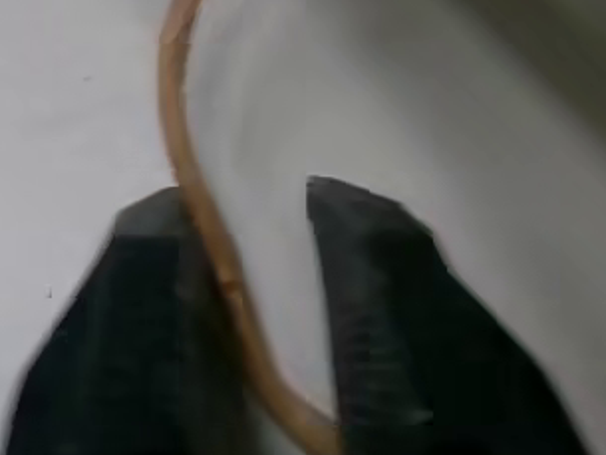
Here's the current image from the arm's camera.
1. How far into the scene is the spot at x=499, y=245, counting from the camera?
10.7 cm
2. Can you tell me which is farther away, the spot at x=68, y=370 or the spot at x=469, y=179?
the spot at x=469, y=179
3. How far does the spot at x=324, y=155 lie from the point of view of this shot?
10.9 cm
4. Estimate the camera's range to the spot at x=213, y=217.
10.2 cm
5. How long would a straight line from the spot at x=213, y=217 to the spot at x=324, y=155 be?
1.8 cm
